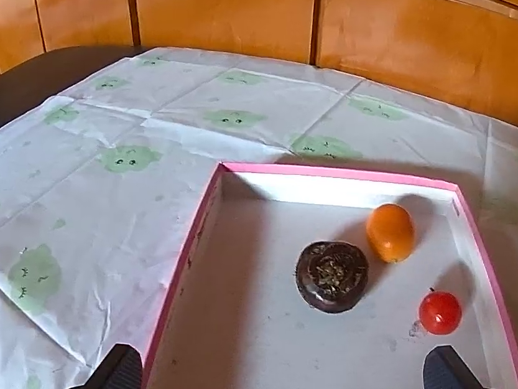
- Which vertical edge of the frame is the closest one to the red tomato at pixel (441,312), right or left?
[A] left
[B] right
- [B] right
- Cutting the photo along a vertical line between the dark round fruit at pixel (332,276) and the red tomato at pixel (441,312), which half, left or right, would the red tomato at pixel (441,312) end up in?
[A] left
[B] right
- [B] right
